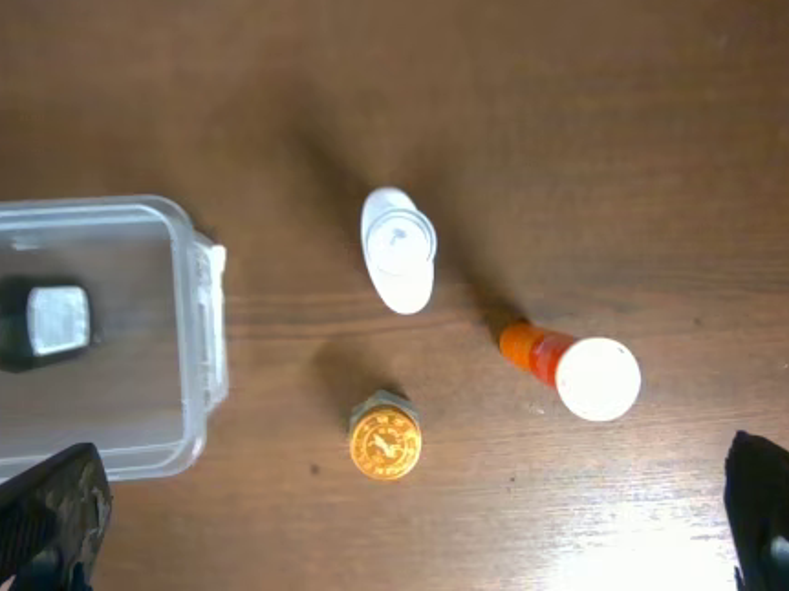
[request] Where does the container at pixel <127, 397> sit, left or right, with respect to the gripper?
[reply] left
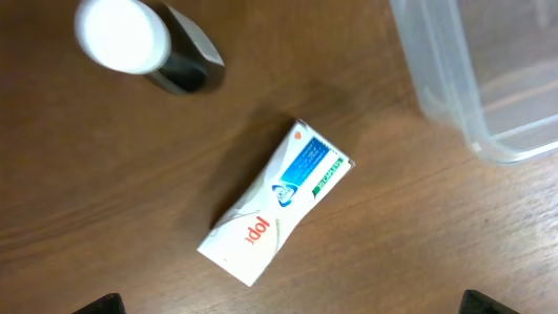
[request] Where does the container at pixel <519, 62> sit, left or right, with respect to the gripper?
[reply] right
